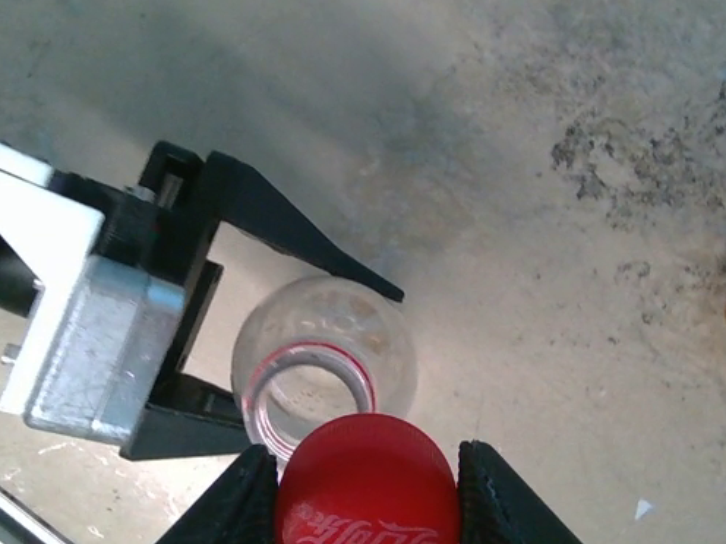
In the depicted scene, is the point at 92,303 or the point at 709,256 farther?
the point at 709,256

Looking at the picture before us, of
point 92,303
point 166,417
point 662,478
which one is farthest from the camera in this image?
point 662,478

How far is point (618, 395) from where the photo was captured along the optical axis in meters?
0.36

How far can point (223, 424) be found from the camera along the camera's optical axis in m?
0.20

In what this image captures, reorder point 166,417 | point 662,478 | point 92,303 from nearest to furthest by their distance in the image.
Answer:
point 92,303
point 166,417
point 662,478

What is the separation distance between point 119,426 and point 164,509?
25.9cm

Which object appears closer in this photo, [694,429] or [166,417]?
[166,417]

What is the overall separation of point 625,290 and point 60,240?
1.090ft

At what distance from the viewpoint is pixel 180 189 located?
0.20m

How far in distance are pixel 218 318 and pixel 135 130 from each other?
132 mm

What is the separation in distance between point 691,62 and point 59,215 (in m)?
0.39

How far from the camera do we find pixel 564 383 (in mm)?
361

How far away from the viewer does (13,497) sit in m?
0.36

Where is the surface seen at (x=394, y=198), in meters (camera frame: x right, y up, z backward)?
(0.020, 0.047, -0.365)

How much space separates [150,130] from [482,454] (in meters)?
0.34

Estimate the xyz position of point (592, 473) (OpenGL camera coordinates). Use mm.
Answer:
(144, -127, -359)

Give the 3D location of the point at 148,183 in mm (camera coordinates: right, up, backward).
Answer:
(-73, 30, -194)

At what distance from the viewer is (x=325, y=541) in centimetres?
8.6

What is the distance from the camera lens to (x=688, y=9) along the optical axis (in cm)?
37.2

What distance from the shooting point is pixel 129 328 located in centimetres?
13.1

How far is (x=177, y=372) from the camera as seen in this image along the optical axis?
0.23 meters

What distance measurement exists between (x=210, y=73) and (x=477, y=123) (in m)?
0.17

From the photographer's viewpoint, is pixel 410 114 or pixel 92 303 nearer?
pixel 92 303
